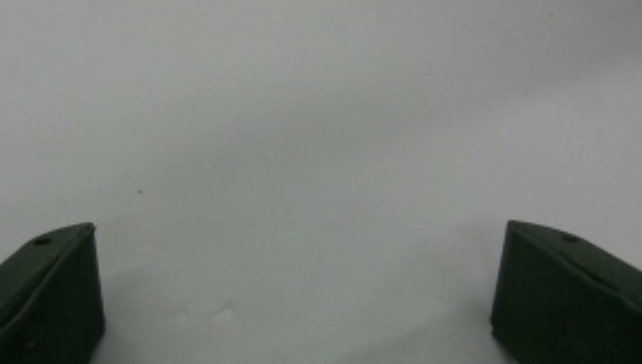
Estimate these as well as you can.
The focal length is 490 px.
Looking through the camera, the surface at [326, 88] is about 14 cm away.
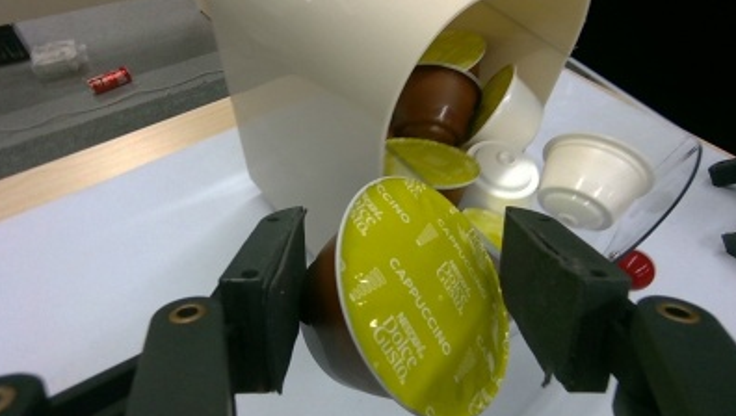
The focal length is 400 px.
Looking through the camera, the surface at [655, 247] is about 33 cm away.
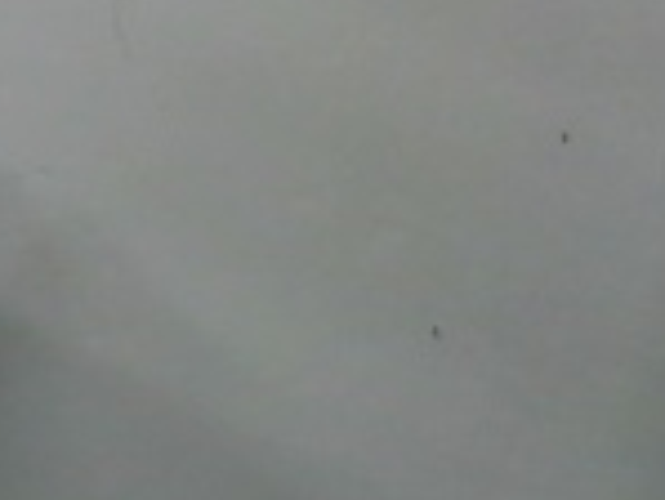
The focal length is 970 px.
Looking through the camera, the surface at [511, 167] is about 12 cm away.
